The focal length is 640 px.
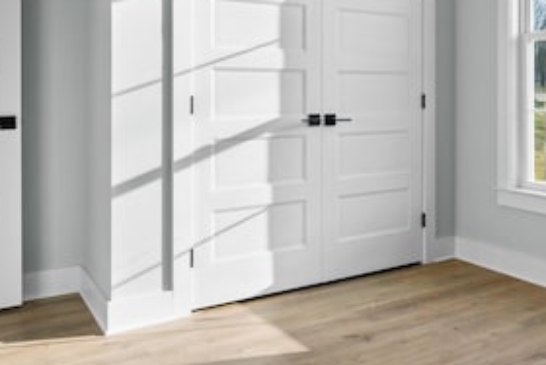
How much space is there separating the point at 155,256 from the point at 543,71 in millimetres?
2443

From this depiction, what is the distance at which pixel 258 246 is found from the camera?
3637 millimetres

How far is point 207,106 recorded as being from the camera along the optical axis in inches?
133

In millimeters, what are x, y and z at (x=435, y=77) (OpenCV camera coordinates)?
(1080, -697, 4113)

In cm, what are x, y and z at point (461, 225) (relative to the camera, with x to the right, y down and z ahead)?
(128, 28, 430)

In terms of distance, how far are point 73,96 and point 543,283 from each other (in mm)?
2879

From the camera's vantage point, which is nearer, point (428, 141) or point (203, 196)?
point (203, 196)

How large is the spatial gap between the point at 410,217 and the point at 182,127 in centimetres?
167

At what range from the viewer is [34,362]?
2.95 metres

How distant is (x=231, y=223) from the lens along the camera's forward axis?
3539 mm

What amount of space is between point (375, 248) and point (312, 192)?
61 cm

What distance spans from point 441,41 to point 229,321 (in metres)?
2.22

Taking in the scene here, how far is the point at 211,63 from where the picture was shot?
3359mm

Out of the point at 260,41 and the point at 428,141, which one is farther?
the point at 428,141

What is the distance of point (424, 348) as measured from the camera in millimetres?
2910

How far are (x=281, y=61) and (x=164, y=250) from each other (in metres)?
1.17

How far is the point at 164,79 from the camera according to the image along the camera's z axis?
3.25 meters

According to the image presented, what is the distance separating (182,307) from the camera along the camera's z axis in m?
3.42

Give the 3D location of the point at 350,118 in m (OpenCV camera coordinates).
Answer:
(0.47, -0.39, 3.84)

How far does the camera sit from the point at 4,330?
3.32m
